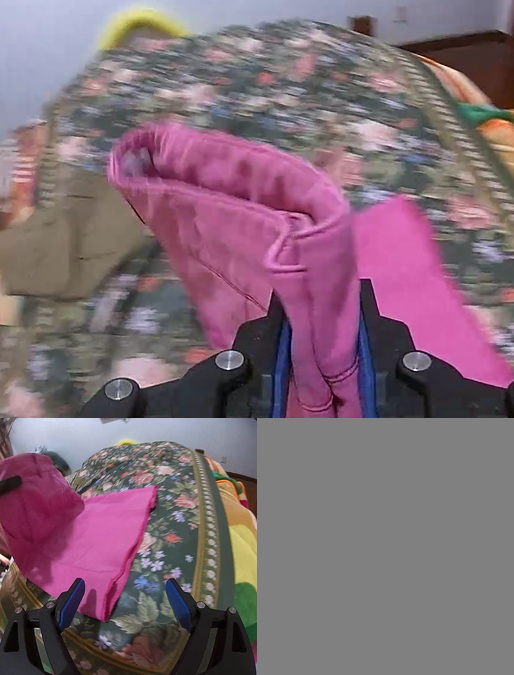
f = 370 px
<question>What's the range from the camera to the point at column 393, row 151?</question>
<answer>Around 41.6 cm</answer>
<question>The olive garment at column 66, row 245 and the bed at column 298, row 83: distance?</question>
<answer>Around 44.4 cm</answer>
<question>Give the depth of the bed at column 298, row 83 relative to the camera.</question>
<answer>Around 57.9 cm</answer>
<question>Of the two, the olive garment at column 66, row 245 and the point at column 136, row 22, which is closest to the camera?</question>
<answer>The olive garment at column 66, row 245</answer>
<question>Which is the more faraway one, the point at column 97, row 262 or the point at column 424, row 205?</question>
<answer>The point at column 97, row 262</answer>
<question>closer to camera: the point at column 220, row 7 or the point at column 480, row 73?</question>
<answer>The point at column 220, row 7</answer>
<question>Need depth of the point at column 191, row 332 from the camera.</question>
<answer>Around 28.5 cm</answer>
